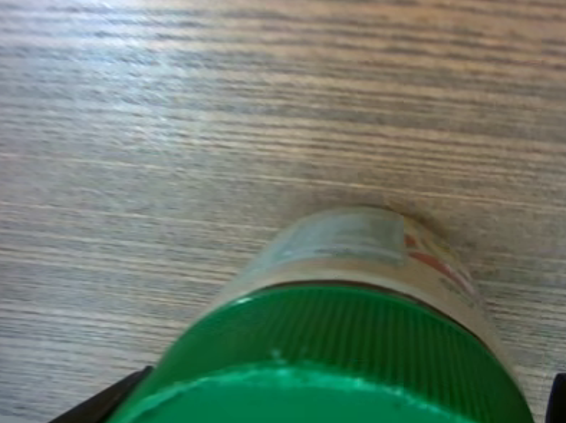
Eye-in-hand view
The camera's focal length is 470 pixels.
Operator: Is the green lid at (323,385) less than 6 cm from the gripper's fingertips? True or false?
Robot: true
